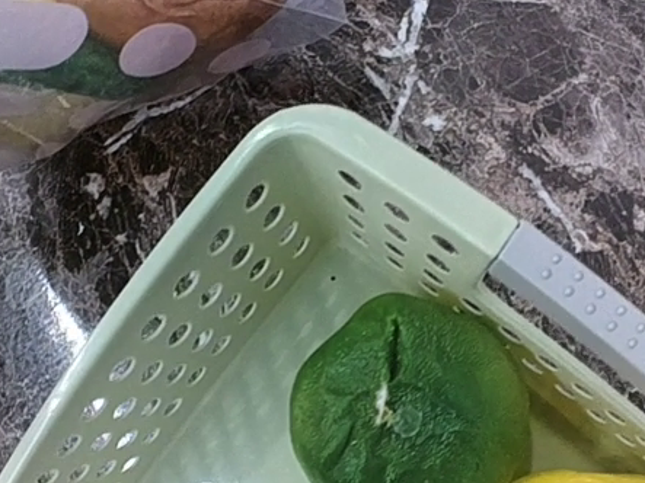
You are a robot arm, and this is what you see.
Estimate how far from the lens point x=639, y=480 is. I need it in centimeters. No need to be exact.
11 cm
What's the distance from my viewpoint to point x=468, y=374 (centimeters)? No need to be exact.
13 cm
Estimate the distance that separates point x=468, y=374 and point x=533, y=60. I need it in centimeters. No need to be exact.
15 cm
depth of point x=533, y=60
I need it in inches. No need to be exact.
8 in
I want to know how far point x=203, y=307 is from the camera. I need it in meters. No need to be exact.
0.14 m
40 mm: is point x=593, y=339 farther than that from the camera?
Yes
